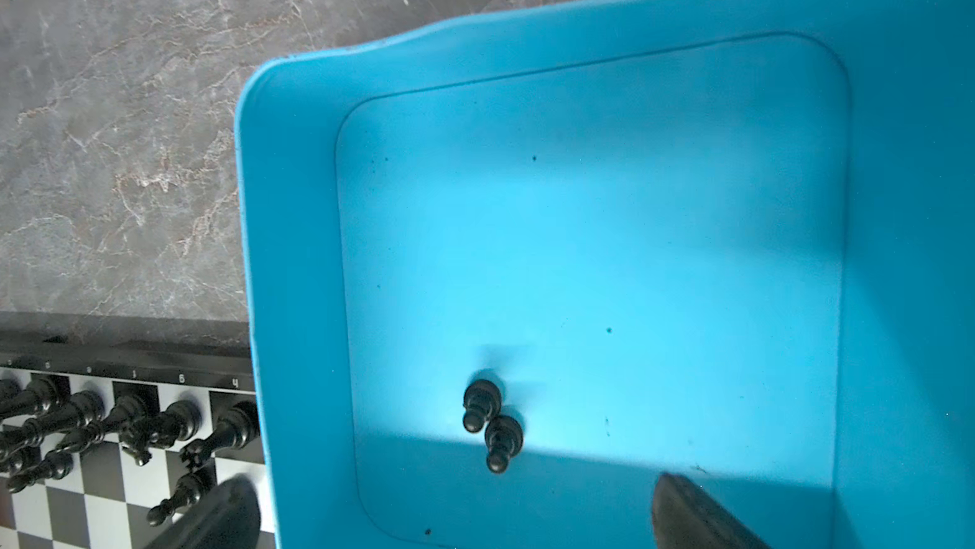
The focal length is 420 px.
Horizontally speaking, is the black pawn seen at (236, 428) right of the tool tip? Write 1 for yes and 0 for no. 0
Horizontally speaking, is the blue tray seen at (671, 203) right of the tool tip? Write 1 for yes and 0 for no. 1
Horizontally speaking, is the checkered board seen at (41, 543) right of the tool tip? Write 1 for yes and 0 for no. 0
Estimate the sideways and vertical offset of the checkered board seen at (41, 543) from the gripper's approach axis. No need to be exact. 24 centimeters left; 16 centimeters down.
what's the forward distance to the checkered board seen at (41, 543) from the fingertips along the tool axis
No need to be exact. 9 centimeters.
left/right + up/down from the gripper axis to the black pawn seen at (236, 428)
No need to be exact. 10 centimeters left; 6 centimeters down.
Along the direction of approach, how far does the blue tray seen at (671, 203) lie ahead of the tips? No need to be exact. 8 centimeters.
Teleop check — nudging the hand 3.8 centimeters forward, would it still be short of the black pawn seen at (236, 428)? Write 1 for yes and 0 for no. 1
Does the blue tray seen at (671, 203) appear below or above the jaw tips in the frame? Above.
